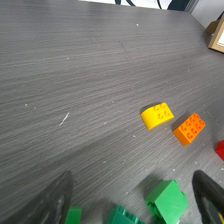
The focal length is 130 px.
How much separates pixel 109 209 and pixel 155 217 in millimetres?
62

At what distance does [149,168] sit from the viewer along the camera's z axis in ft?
0.630

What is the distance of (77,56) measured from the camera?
273 mm

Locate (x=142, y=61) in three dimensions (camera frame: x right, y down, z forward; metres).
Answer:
(0.080, -0.121, 0.311)

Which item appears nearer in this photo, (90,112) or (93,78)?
(90,112)

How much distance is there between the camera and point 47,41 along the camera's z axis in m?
0.277

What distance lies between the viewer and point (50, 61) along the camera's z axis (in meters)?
0.253

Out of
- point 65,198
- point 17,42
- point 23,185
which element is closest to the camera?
point 65,198

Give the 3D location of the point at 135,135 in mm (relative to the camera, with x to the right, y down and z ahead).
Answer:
(42, 37, 214)

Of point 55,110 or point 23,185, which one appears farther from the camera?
point 55,110

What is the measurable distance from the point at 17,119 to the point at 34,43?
0.155m

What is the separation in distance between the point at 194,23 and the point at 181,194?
692 millimetres

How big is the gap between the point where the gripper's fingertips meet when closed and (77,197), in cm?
10.0

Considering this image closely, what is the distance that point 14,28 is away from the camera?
0.275m

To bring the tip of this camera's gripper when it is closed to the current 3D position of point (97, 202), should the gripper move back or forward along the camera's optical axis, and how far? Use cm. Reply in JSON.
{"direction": "forward", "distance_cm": 6.8}

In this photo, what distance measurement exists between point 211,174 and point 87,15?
46.1 cm

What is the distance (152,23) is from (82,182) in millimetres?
496

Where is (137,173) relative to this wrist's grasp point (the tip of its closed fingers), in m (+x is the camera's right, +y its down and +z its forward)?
(0.025, 0.038, 0.090)

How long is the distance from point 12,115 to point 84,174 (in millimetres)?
125

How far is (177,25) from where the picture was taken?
469mm

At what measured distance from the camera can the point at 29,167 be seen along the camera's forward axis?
6.73 inches

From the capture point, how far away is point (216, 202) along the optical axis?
2.49 inches

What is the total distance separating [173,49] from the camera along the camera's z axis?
0.375m

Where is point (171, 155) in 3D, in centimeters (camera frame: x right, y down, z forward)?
(10.5, 7.1, 20.8)

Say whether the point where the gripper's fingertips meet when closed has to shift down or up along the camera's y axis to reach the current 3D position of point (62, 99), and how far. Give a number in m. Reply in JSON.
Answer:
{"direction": "up", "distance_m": 0.067}

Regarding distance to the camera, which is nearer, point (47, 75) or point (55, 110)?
point (55, 110)

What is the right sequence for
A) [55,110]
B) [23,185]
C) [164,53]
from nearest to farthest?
[23,185], [55,110], [164,53]
